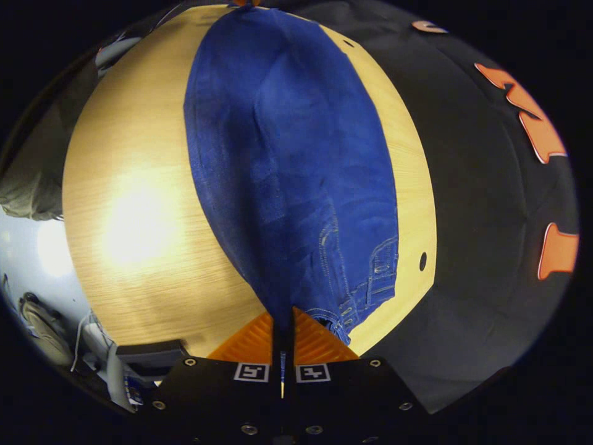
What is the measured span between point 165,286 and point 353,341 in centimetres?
29.4

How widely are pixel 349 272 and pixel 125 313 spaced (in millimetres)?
239

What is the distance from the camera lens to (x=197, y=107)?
129 mm

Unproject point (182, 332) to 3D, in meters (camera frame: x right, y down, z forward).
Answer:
(-0.095, 0.107, 0.123)

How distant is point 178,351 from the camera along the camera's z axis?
106 millimetres

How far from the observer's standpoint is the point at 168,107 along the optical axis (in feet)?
0.391

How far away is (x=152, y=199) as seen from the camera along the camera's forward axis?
0.121 metres

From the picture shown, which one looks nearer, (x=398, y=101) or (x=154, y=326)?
(x=154, y=326)

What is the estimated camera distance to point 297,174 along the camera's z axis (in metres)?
0.185

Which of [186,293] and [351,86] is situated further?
[351,86]

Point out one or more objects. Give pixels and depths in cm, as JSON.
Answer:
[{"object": "table", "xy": [132, 247], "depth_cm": 11.0}, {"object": "jeans", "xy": [285, 154], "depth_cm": 17.9}]

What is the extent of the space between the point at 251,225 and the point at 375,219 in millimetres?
179

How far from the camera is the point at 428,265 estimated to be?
0.440m

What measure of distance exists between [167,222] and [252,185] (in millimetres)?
78

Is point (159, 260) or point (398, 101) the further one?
point (398, 101)

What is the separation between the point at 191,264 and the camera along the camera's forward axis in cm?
13.7

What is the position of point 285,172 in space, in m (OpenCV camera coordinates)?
(-0.010, -0.052, 0.178)

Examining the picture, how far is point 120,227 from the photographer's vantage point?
0.344 feet
